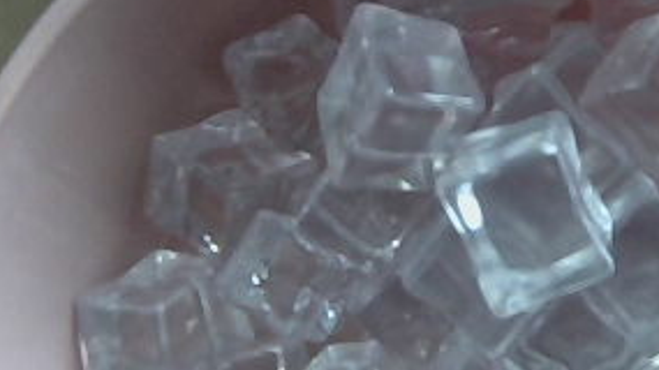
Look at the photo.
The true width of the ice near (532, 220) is 2.2 centimeters.
